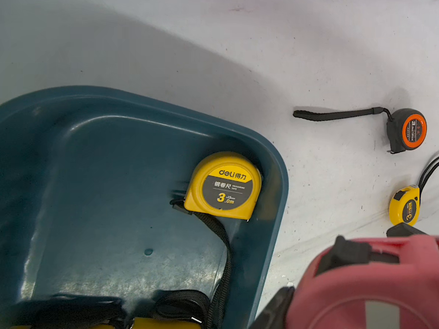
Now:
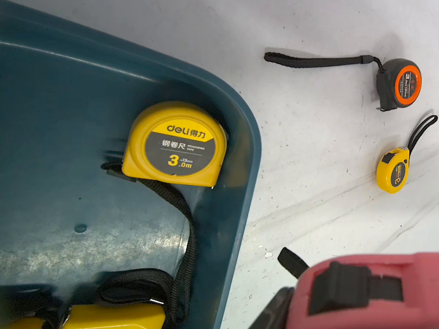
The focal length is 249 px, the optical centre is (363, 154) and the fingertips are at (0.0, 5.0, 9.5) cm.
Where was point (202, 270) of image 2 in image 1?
[235, 293]
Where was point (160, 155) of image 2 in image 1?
[212, 193]
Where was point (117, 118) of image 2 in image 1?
[183, 165]
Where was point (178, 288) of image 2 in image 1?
[214, 309]
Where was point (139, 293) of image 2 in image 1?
[183, 311]
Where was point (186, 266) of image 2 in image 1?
[221, 289]
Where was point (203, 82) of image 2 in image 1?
[245, 136]
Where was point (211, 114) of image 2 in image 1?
[251, 160]
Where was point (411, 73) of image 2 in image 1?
[416, 120]
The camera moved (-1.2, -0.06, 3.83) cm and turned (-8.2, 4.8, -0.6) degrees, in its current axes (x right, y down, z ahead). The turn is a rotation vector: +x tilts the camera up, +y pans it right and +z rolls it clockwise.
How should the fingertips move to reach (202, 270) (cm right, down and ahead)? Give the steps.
Same point in image 1: (235, 293)
Lens distortion: small, but non-square pixels can throw off triangulation
Depth ≈ 20.8 cm
Right of the camera ≈ -13.5 cm
Down from the camera ≈ 9.1 cm
Offset = (right, down, depth) − fingertips = (-13.5, 9.1, 20.8) − (0.0, 5.0, 9.5) = (-13.5, 4.1, 11.3) cm
If I closed now, would that point be between the fingertips? no
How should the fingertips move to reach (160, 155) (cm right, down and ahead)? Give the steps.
Same point in image 1: (212, 193)
Lens distortion: small
Without the rotation = (212, 193) rotated by (8.2, -4.8, 0.6) degrees = (184, 156)
Disparity in x = 184 − 160 = 24 px
Pixels from centre = 184 − 363 = -179 px
Depth = (focal length × move right − pixels from centre × move ahead) / disparity = (249 × (-1.2) − (-179) × 3.83) / 24 = (-298.8 − (-685.57)) / 24 = 386.77 / 24 = 16.1 cm
Right of the camera = (x − centre x) × depth / focal length = (160 − 363) × 16.1 / 249 = -13.1 cm
Down from the camera = (y − centre y) × depth / focal length = (155 − 154) × 16.1 / 249 = 0.1 cm
Offset = (right, down, depth) − fingertips = (-13.1, 0.1, 16.1) − (0.0, 5.0, 9.5) = (-13.1, -4.9, 6.6) cm
If I closed now, would that point be between the fingertips? no
